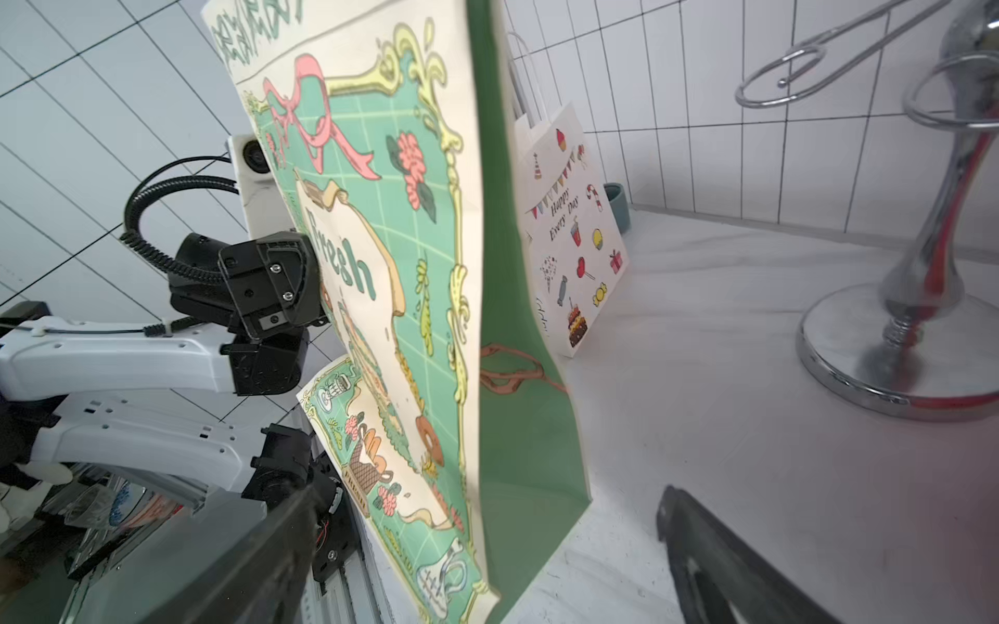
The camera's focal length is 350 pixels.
Specify the displacement of the fingertips to the bag located at [362, 68], resolved along the gripper's left-right, up-down and forward-back axes.
Move the gripper 28 millimeters left, 98 millimeters up and 28 millimeters forward.

